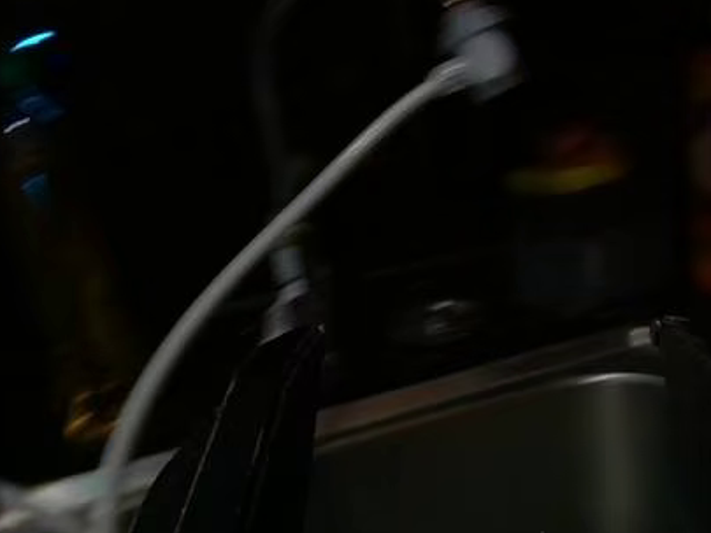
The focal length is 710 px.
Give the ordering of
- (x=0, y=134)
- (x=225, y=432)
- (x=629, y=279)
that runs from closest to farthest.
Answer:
(x=225, y=432), (x=0, y=134), (x=629, y=279)

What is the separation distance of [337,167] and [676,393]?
0.34 metres

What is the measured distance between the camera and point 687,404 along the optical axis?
9.3cm

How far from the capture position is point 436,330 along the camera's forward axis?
567 mm

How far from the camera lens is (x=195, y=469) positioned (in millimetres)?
72

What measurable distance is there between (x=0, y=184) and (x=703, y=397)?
47.3 centimetres

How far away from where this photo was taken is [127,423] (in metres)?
0.37

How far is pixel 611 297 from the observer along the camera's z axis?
569 mm

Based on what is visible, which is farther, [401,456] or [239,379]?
[401,456]

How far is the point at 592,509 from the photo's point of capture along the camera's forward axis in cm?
52.8

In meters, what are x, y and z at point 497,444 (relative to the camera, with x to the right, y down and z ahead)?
(0.104, 0.129, 0.517)

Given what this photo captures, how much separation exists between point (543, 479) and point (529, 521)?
34 millimetres

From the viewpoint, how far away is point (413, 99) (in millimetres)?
423

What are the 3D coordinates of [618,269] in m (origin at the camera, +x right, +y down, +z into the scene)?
(0.216, 0.002, 0.565)

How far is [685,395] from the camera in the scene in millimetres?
93

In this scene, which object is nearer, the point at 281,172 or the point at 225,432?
the point at 225,432

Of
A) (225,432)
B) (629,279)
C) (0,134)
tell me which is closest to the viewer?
(225,432)

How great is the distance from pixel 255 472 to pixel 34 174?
0.45 m

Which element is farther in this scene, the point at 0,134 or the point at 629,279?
the point at 629,279

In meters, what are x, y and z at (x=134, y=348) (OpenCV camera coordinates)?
(-0.154, 0.057, 0.530)

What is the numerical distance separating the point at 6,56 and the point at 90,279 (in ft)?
0.50

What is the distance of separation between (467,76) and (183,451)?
0.38 metres

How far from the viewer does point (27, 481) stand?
48.7 centimetres
